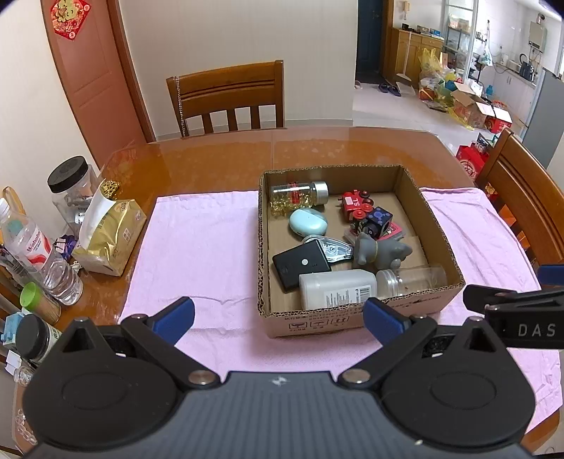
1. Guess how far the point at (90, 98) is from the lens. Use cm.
It's 118.2cm away.
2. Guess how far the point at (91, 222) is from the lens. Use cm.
It's 35.2cm away.
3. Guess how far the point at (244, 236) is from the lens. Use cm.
It's 41.5cm away.
